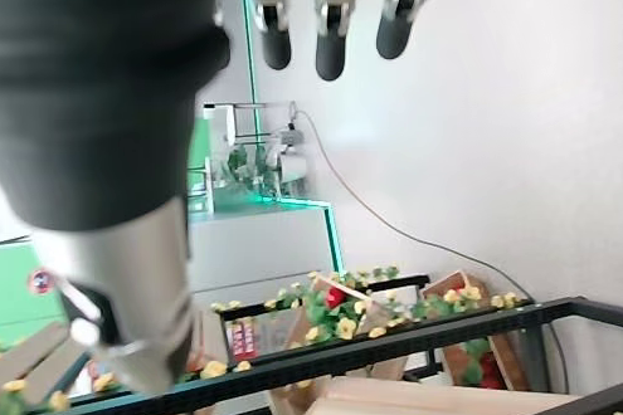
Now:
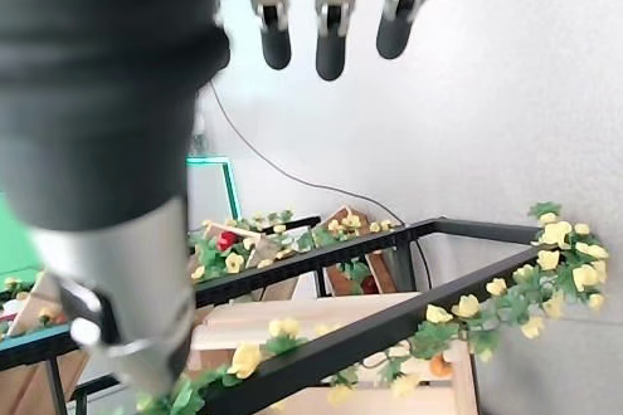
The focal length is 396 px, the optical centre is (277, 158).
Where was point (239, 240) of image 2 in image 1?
[347, 299]
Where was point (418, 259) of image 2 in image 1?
[552, 346]
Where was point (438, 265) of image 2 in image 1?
[576, 356]
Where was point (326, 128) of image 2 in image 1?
[437, 184]
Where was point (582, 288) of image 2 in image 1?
out of view
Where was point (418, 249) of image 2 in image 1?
[552, 334]
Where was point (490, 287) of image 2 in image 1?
out of view
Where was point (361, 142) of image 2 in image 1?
[479, 202]
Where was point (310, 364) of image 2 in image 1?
out of view
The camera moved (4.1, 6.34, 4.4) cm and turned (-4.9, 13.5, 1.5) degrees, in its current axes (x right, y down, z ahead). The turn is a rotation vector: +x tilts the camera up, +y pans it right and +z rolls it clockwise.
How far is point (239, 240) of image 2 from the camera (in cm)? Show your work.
Match in image 1: (347, 299)
Lens distortion: small
With the camera's turn undone = (347, 299) rotated by (4.9, -13.5, -1.5) degrees = (255, 259)
Shift in y = 259 - 240 = 19 px
Pixels from centre = 259 - 158 = 101 px
Depth = (focal length × move down - pixels from centre × move ahead) / shift = (396 × 6.34 - 101 × 4.4) / 19 = (2510.64 - 444.4) / 19 = 2066.24 / 19 = 108.7 cm
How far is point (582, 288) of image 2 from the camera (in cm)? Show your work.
Match in image 1: out of view, so can't triangulate
Depth by eye ≈ 56.7 cm
